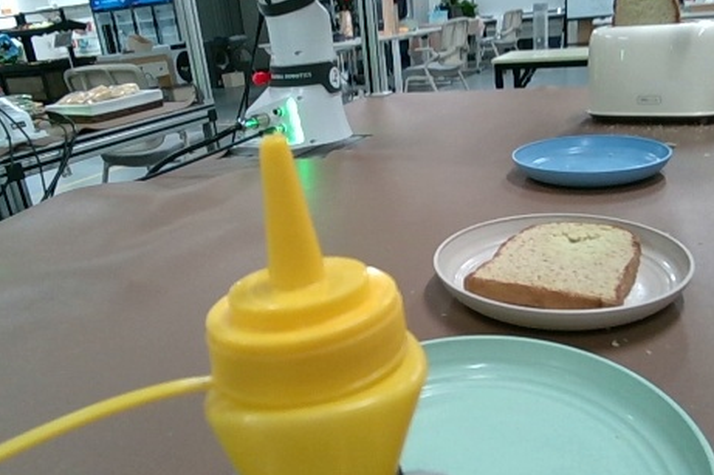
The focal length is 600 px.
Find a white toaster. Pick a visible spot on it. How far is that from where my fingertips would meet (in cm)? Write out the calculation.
Where the fingertips would meet: pixel (347, 449), depth ≈ 16.4 cm
White toaster: pixel (662, 67), depth ≈ 100.6 cm
Forward = object depth - fingertip depth = 100.6 - 16.4 = 84.2 cm
Right of the fingertips ≈ 47.6 cm
Down from the fingertips ≈ -33.7 cm
Total distance = √(forward² + right² + down²) = √(84.2² + 47.6² + (-33.7)²) = 102.4 cm
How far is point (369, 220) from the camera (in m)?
0.685
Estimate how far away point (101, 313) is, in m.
0.512
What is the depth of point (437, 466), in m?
0.296
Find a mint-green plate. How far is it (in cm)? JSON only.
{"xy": [584, 463], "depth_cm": 28.8}
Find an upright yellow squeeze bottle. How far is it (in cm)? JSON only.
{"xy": [313, 370], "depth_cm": 10.1}
